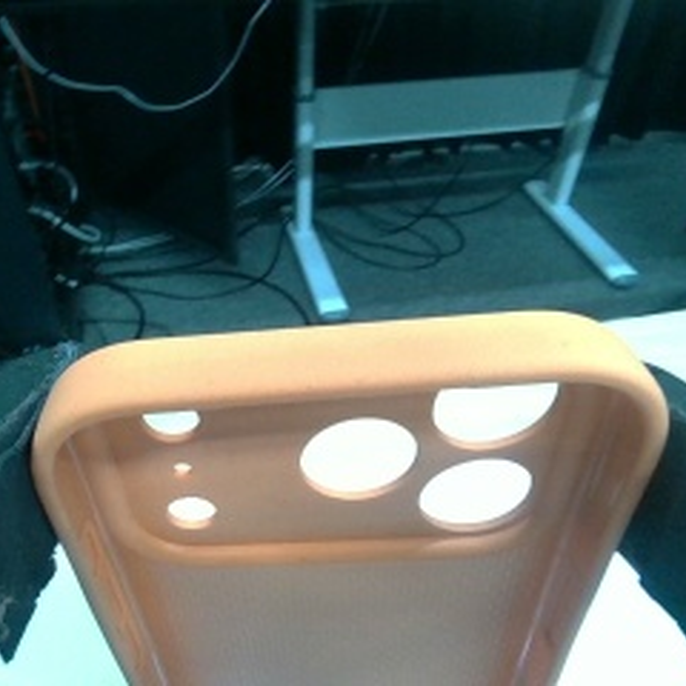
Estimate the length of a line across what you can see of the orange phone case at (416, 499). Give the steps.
Actual size ≈ 7.3 cm
Edge pixels: (48, 509), (639, 494)
Size in pixels = √((639 - 48)² + (509 - 494)²) = 591 px
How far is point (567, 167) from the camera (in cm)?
168.6
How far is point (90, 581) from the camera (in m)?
0.084
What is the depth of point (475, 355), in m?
0.067
